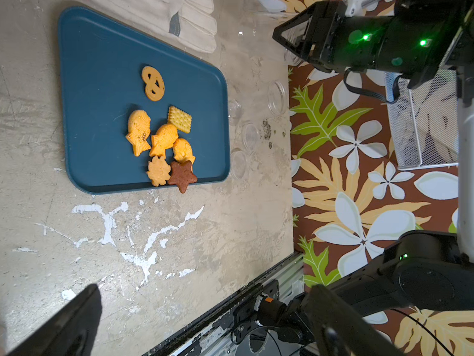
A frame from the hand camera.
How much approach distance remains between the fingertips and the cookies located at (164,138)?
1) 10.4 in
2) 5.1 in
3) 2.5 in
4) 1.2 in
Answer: 1
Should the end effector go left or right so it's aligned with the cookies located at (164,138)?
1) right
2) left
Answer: 2
